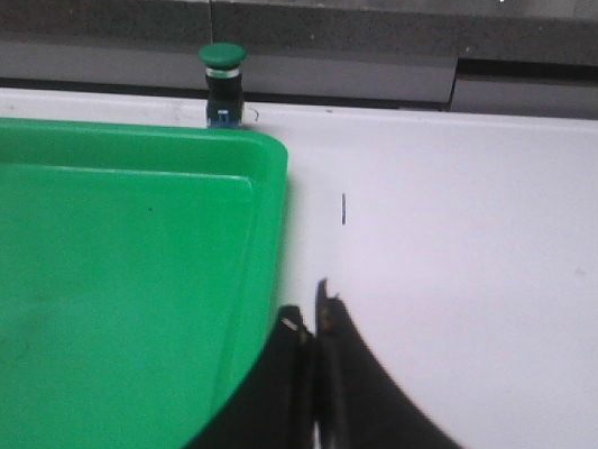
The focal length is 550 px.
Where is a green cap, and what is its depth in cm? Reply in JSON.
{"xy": [218, 55], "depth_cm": 43.1}
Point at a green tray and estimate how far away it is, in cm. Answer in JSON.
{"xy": [112, 247], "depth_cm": 35.2}
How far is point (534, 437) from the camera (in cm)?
25.7
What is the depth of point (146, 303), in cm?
31.3
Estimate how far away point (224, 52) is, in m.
0.436
